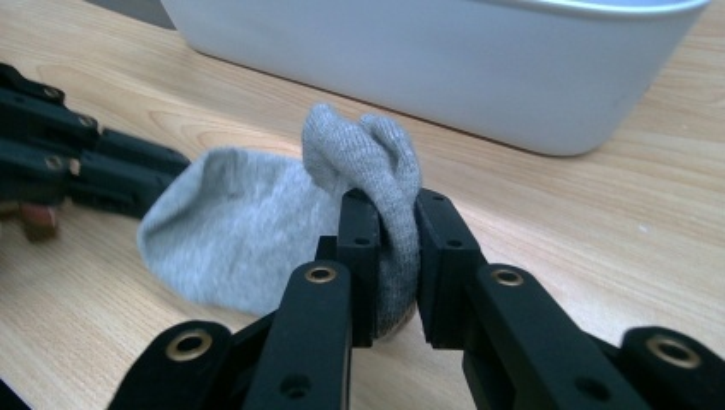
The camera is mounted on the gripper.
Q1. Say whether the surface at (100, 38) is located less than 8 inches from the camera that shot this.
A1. no

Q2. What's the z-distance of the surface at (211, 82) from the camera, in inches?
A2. It's roughly 9.8 inches from the lens.

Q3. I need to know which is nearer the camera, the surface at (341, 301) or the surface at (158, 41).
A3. That would be the surface at (341, 301).

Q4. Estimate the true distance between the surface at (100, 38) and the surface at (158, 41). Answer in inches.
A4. Around 2.2 inches, point to point.

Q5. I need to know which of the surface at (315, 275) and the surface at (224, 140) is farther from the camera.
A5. It would be the surface at (224, 140).

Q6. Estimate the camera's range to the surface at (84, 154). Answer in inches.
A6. Approximately 6.0 inches.

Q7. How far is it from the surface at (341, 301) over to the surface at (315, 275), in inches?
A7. Close to 0.4 inches.

